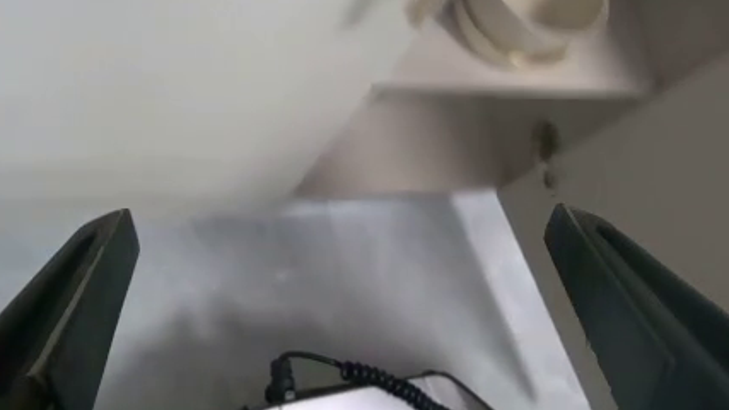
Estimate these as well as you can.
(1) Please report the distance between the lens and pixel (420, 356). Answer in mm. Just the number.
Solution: 893
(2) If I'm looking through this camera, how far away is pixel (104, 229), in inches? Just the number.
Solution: 5.5
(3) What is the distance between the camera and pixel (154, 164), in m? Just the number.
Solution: 0.488
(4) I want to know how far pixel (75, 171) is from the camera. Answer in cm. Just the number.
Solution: 46.2
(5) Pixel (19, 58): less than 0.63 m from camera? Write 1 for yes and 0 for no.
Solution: 1
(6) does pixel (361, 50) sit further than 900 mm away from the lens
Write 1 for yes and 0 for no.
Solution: 0
